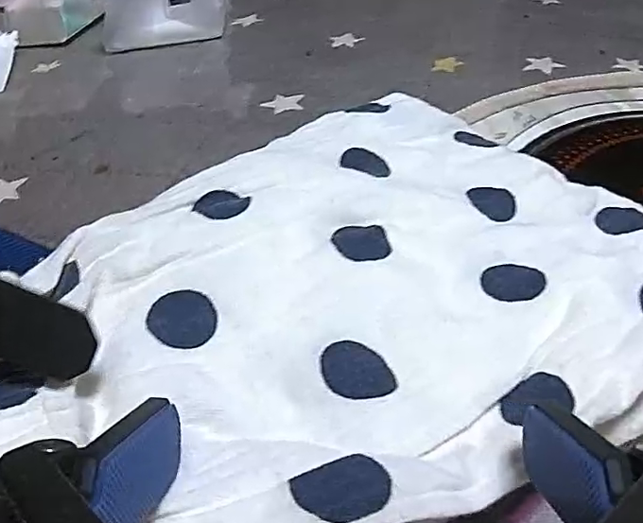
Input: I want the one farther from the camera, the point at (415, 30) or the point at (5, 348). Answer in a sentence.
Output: It would be the point at (415, 30).
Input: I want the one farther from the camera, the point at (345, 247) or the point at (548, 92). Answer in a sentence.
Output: It would be the point at (548, 92).
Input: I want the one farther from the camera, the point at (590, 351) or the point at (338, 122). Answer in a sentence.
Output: It would be the point at (338, 122).
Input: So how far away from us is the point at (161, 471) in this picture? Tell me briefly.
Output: Estimated at 128 mm.
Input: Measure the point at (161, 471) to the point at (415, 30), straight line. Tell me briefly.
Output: Around 394 mm, point to point.
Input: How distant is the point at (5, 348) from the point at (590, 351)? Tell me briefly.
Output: roughly 156 mm
